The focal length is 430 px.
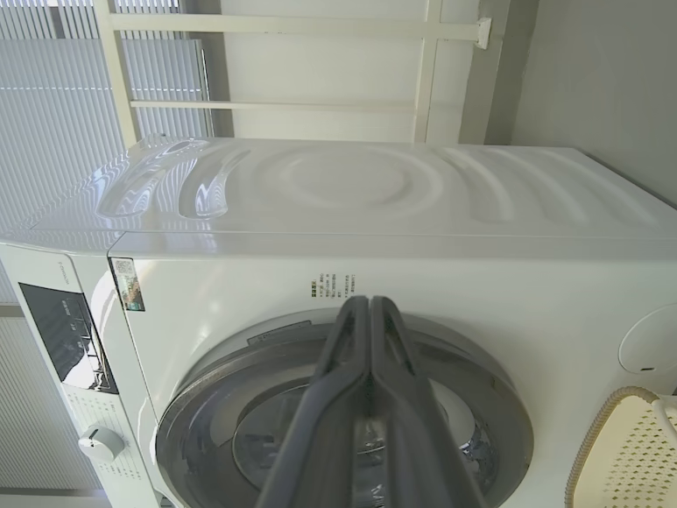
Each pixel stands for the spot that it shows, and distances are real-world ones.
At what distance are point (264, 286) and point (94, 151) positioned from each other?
96.5 centimetres

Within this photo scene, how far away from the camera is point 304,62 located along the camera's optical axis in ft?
3.507

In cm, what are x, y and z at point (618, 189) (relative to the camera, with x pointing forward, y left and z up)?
(56.2, -38.5, 8.8)

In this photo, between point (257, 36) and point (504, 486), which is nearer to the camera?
point (504, 486)

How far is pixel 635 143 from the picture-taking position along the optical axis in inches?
23.92

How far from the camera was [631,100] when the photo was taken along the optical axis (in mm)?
612

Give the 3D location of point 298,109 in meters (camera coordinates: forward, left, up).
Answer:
(1.107, 0.105, 0.382)

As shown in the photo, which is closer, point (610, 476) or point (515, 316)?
point (515, 316)

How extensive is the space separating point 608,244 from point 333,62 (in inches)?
33.32

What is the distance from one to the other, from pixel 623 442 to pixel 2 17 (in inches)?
58.50

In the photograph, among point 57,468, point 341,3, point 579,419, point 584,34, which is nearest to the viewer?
point 579,419

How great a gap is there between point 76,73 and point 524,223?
1.121m

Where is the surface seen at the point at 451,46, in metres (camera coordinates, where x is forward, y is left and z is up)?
(1.062, -0.292, 0.536)

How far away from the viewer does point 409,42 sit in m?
1.040

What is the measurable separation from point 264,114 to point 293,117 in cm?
7.7

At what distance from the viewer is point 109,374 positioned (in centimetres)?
49.2

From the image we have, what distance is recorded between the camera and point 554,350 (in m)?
0.473

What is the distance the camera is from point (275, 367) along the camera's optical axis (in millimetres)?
429

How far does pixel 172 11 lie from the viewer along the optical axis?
99.3 centimetres

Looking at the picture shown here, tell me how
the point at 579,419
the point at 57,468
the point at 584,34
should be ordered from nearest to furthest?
1. the point at 579,419
2. the point at 584,34
3. the point at 57,468

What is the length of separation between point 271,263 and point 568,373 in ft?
1.208

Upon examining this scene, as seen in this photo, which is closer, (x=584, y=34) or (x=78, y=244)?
(x=78, y=244)

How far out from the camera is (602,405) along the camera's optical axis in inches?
19.71
